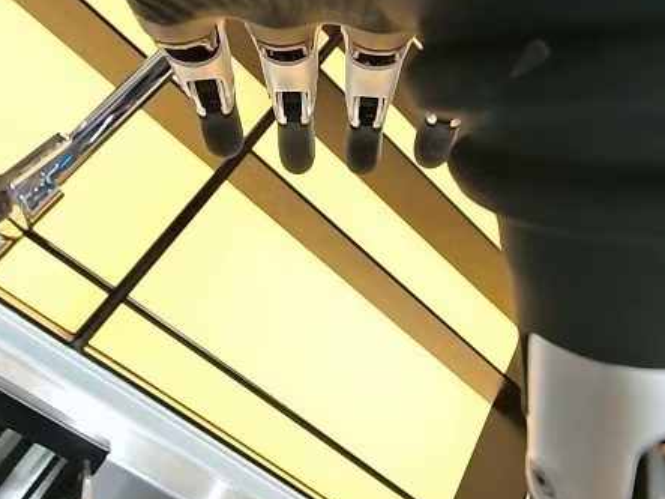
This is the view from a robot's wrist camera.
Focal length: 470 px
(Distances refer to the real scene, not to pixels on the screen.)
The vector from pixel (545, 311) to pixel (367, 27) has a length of 5.4 centimetres.
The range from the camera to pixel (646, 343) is 6.5 centimetres.
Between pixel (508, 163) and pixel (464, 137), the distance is 0.8 centimetres.
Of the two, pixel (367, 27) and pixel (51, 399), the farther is pixel (51, 399).
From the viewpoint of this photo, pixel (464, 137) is 6.7 centimetres away.
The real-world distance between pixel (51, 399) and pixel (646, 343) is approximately 46.3 centimetres.
